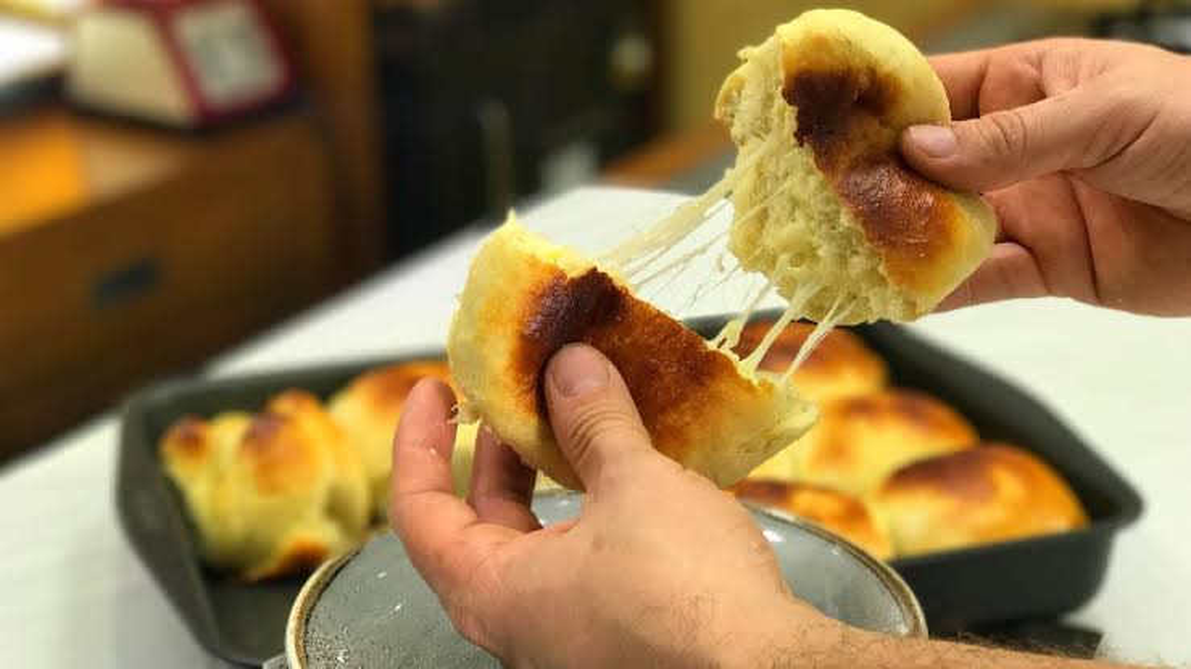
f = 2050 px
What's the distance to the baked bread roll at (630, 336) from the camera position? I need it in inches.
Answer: 20.3 inches.
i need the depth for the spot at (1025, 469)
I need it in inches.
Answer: I'd estimate 27.0 inches.
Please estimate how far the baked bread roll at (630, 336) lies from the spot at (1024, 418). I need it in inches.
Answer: 10.2 inches or so.
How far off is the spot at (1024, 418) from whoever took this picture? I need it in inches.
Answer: It's roughly 28.6 inches from the lens.
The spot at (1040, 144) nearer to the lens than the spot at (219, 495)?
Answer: yes
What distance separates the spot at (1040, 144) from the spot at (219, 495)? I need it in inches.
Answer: About 12.1 inches.
